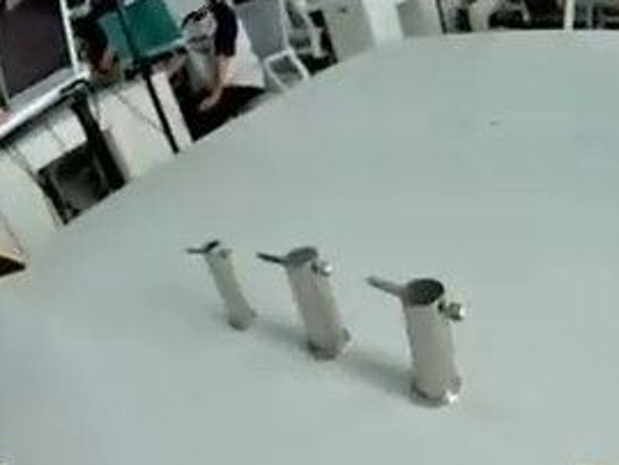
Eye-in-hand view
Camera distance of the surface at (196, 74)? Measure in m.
2.437 metres.
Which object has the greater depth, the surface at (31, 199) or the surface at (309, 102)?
The surface at (31, 199).
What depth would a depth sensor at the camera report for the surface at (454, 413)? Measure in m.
0.217 metres.
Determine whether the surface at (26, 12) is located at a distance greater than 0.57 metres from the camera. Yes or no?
Yes.
